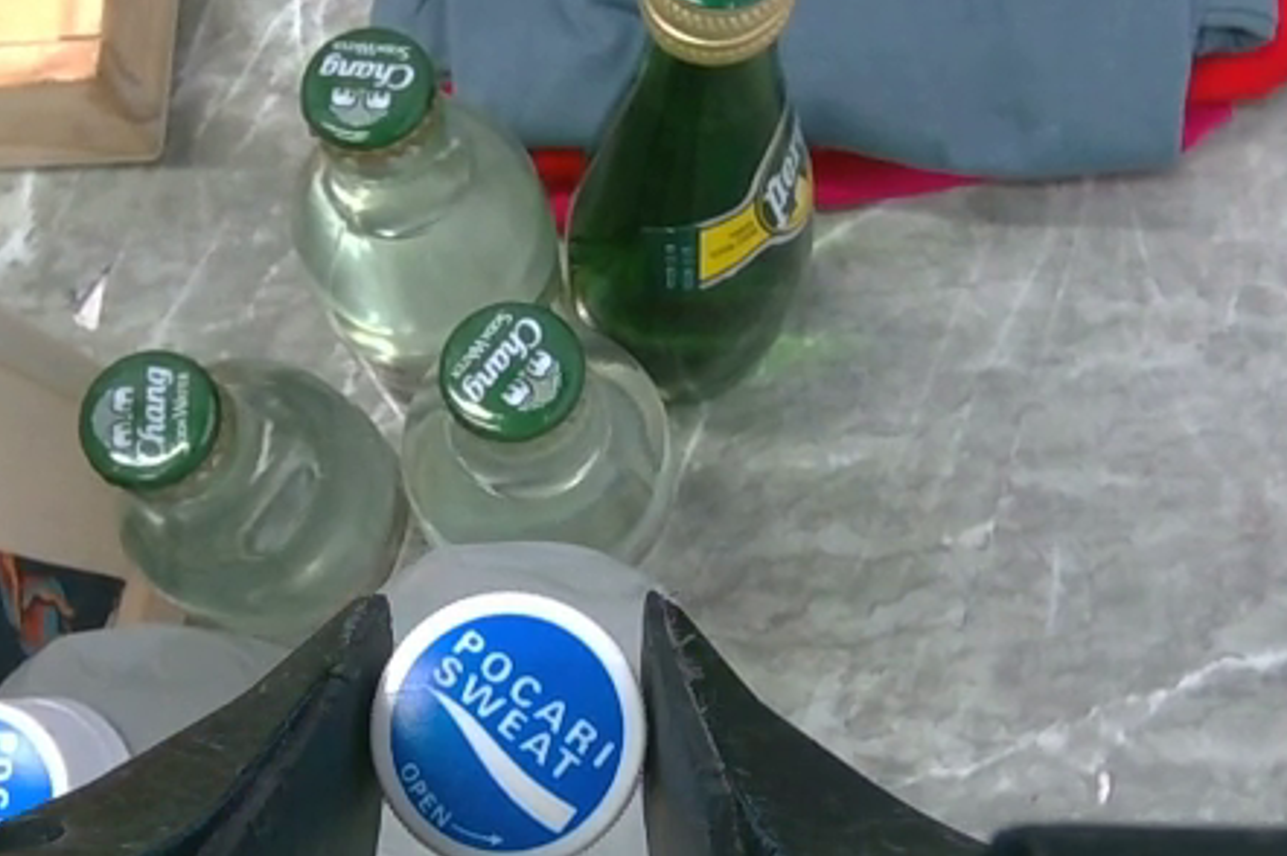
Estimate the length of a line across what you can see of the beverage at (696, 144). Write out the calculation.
Actual span ≈ 4.9 cm
Edge pixels: (614, 120), (809, 177)
Apparent span = √((809 - 614)² + (177 - 120)²) = 203 px
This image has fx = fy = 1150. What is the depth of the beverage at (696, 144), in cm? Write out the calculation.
Depth = focal length × actual span / apparent span = 1150 × 4.9 / 203 = 27.8 cm
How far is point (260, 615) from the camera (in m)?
0.258
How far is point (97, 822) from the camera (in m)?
0.078
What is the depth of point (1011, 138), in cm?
34.9
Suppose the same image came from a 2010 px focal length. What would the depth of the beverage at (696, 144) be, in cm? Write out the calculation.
Depth = focal length × actual span / apparent span = 2010 × 4.9 / 203 = 48.5 cm
